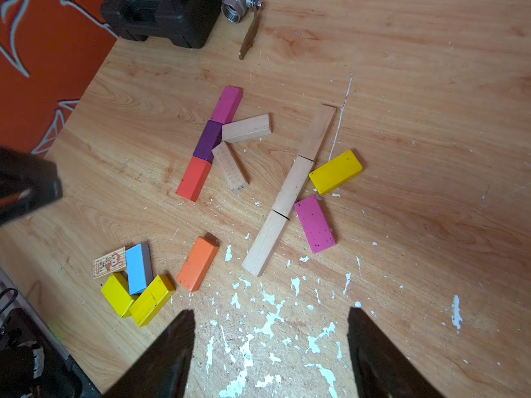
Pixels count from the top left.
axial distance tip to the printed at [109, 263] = 19.2 centimetres
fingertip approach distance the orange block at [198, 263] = 16.3 centimetres
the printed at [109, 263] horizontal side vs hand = left
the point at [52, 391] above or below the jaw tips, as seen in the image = below
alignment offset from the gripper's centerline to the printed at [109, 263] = left by 24.8 centimetres, down by 14.9 centimetres
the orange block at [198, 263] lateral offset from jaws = left by 10.0 centimetres
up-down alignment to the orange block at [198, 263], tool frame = down by 12.1 centimetres
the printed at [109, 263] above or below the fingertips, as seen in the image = above
